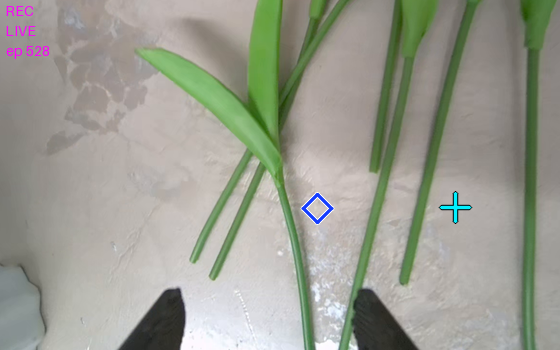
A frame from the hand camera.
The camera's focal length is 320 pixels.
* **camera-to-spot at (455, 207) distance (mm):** 184
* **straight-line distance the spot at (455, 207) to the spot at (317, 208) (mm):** 75
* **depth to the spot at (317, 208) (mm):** 200
